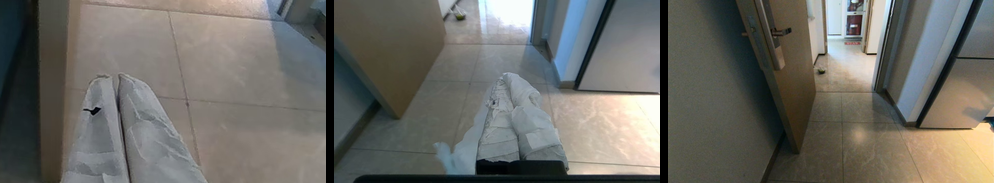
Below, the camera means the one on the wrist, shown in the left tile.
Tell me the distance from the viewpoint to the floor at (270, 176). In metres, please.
1.212

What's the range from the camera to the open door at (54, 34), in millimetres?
720

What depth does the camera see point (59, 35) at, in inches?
28.5

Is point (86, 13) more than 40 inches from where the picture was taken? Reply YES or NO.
YES

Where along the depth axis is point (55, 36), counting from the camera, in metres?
0.723

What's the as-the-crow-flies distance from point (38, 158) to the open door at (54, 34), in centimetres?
47.9

